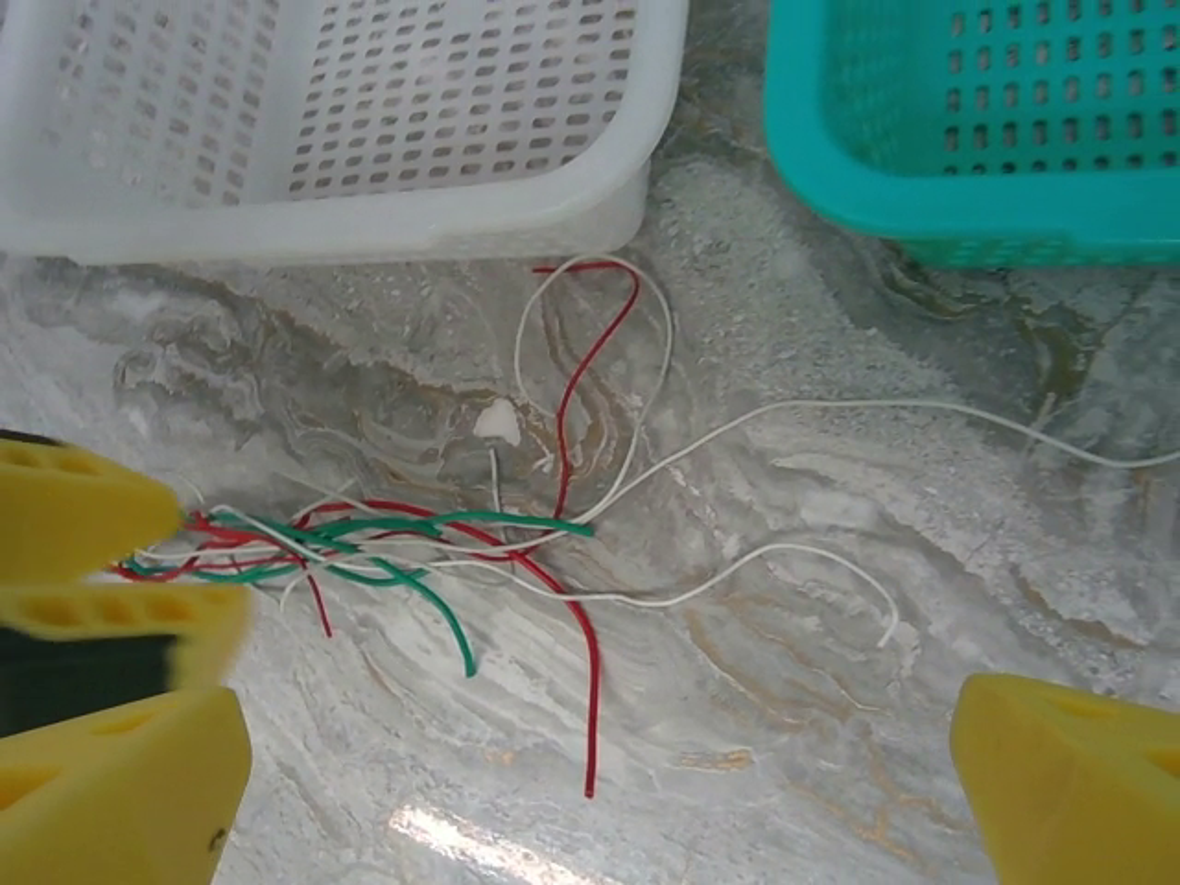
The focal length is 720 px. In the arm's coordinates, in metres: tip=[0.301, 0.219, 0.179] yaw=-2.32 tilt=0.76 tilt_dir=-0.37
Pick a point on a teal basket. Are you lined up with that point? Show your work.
Teal basket: at (981, 133)
Spot straight below the gripper: (761, 657)
Offset right in the picture ≈ 0.090 m
Offset up in the picture ≈ 0.176 m
Picture right, in the arm's axes = (cos(yaw), sin(yaw)) = (cos(-2.32), sin(-2.32)) = (-0.681, -0.732)
Picture up, in the arm's axes = (-sin(yaw), cos(yaw)) = (0.732, -0.681)
Move = offset right × picture right + offset up × picture up = 0.090 × (-0.681, -0.732) + 0.176 × (0.732, -0.681) = (0.068, -0.186) m
Goal = tip + move = (0.301, 0.219) + (0.068, -0.186) = (0.369, 0.033) m
Distance to move = √(0.068² + (-0.186)²) = 0.198 m
Lined up (within 0.02 m)? 0.198 ≥ 0.02, so no
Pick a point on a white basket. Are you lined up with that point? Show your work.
White basket: at (177, 129)
Spot straight below the gripper: (761, 657)
Offset right in the picture ≈ -0.226 m
Offset up in the picture ≈ 0.225 m
Picture right, in the arm's axes = (cos(yaw), sin(yaw)) = (cos(-2.32), sin(-2.32)) = (-0.681, -0.732)
Picture up, in the arm's axes = (-sin(yaw), cos(yaw)) = (0.732, -0.681)
Move = offset right × picture right + offset up × picture up = -0.226 × (-0.681, -0.732) + 0.225 × (0.732, -0.681) = (0.319, 0.012) m
Goal = tip + move = (0.301, 0.219) + (0.319, 0.012) = (0.620, 0.231) m
Distance to move = √(0.319² + 0.012²) = 0.319 m
Lined up (within 0.02 m)? 0.319 ≥ 0.02, so no
